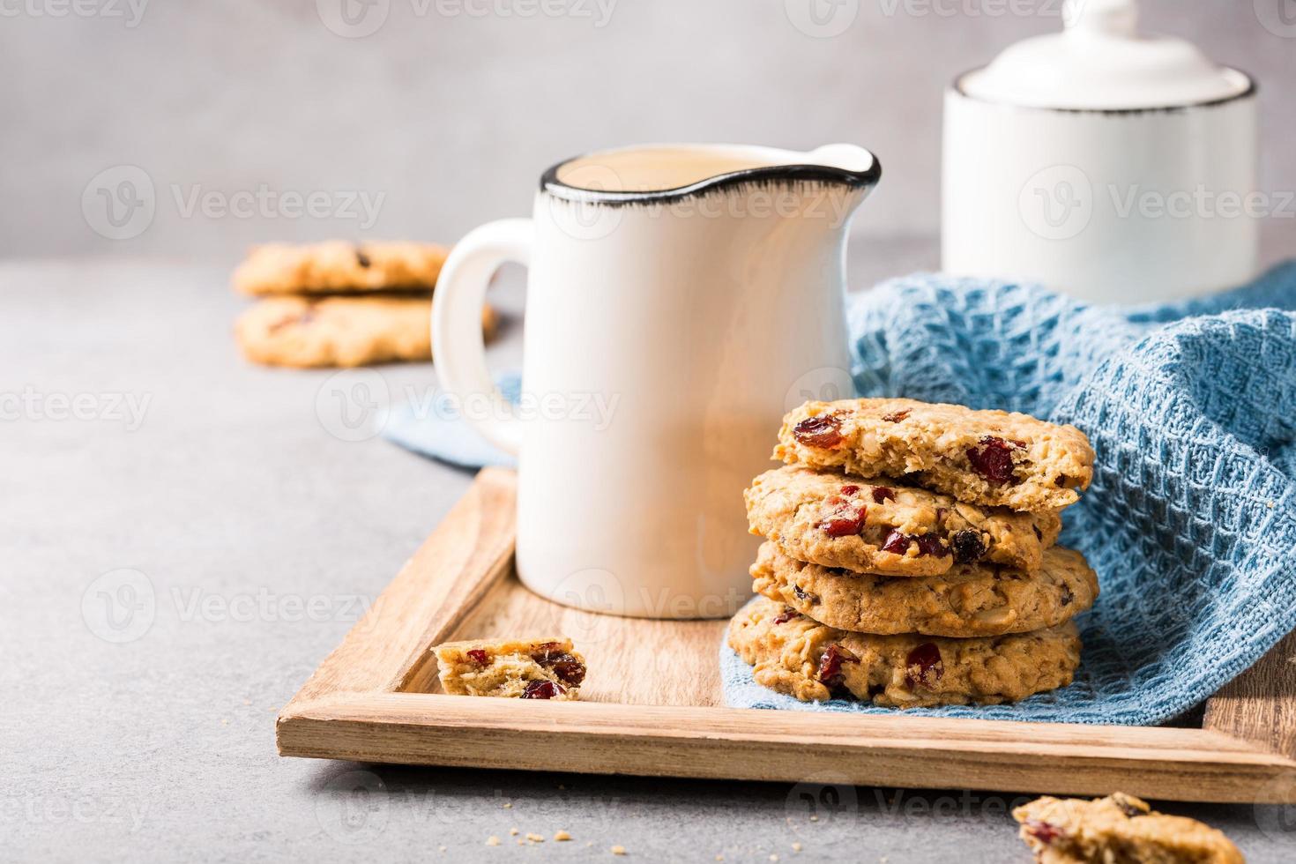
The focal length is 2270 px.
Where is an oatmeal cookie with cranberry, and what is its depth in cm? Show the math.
Pixel: (897, 662)
Edge pixels: (731, 646), (1073, 673)
Size in the image = sqrt((1073 - 731)**2 + (673 - 646)**2) = 343 px
Actual size ~ 7.0 cm
Distance = focal length * actual size / size in the image = 2270 * 7.0 / 343 = 46.3 cm
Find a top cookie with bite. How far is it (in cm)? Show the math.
Pixel: (942, 449)
Edge pixels: (782, 428), (1092, 472)
Size in the image = sqrt((1092 - 782)**2 + (472 - 428)**2) = 313 px
Actual size ~ 6.4 cm
Distance = focal length * actual size / size in the image = 2270 * 6.4 / 313 = 46.4 cm
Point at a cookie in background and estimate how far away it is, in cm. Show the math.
Pixel: (341, 305)
Edge pixels: (240, 317), (494, 309)
Size in the image = sqrt((494 - 240)**2 + (317 - 309)**2) = 254 px
Actual size ~ 8.6 cm
Distance = focal length * actual size / size in the image = 2270 * 8.6 / 254 = 76.9 cm
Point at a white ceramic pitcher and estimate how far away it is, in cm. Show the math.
Pixel: (658, 359)
Edge pixels: (568, 604), (735, 145)
Size in the image = sqrt((735 - 568)**2 + (604 - 145)**2) = 488 px
Actual size ~ 11.0 cm
Distance = focal length * actual size / size in the image = 2270 * 11.0 / 488 = 51.2 cm
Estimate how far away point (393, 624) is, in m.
0.503
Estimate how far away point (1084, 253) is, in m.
0.607
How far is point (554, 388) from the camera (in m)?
0.521
